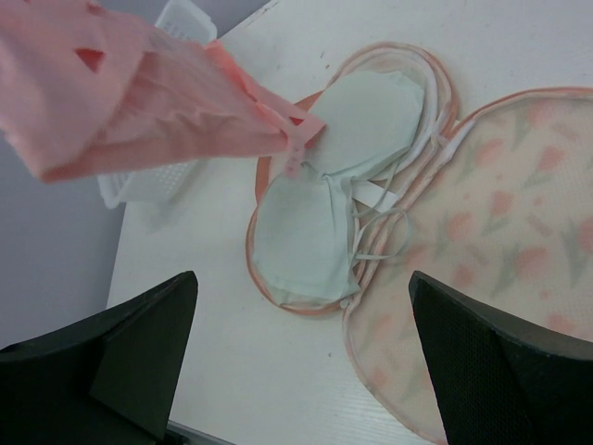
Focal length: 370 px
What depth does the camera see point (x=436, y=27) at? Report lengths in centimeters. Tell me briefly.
Point (x=436, y=27) lies at roughly 39.7 centimetres from the camera.
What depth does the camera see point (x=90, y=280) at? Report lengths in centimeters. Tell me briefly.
Point (x=90, y=280) lies at roughly 78.2 centimetres from the camera.
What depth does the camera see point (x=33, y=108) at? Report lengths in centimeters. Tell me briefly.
Point (x=33, y=108) lies at roughly 20.2 centimetres from the camera.
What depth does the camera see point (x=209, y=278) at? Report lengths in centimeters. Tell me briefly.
Point (x=209, y=278) lies at roughly 55.2 centimetres from the camera.
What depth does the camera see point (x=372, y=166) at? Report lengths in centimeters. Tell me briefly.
Point (x=372, y=166) lies at roughly 36.3 centimetres from the camera.
